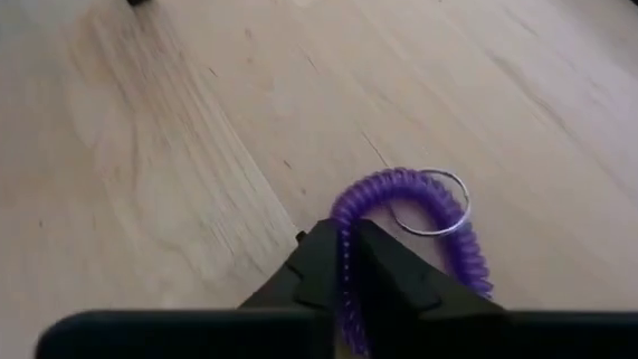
the spot at 453,96 depth value - 10.7 centimetres
the spot at 322,19 depth value - 11.4 centimetres
the spot at 180,138 depth value - 10.3 centimetres
the spot at 181,255 depth value - 9.4 centimetres
the spot at 298,86 depth value - 10.7 centimetres
the spot at 625,172 depth value - 10.1 centimetres
the spot at 154,122 camera depth - 10.4 centimetres
the spot at 180,138 / the spot at 154,122 distance - 1.0 centimetres
